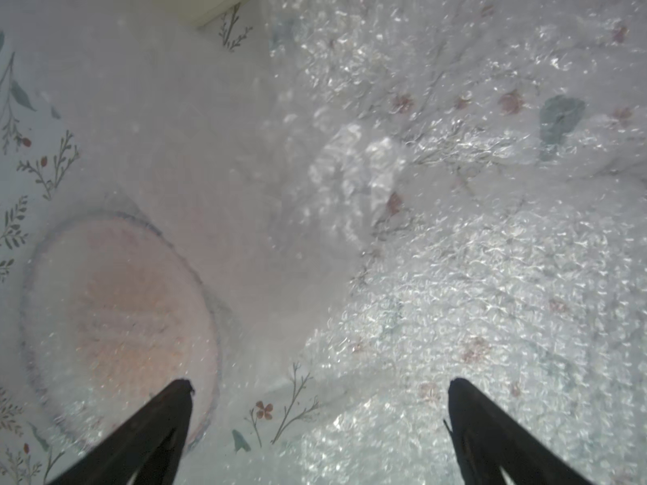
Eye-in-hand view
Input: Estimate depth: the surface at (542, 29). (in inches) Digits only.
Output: 5
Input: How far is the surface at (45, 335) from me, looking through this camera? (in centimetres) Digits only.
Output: 24
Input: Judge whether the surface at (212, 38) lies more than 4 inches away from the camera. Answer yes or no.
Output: yes
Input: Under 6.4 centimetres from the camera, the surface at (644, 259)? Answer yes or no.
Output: no
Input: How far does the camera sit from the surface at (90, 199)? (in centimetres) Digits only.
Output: 22
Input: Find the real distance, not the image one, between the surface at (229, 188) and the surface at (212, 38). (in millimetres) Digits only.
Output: 89
